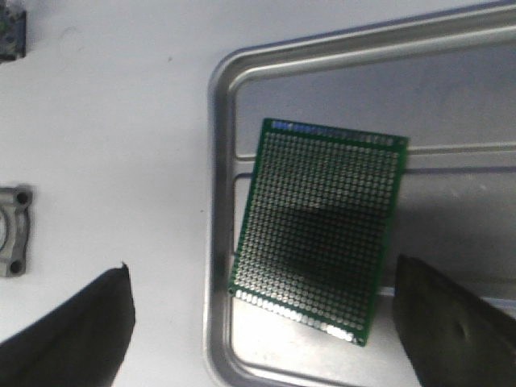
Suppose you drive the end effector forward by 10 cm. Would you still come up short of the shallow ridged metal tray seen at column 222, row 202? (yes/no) no
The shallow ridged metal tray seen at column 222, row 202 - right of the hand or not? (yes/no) no
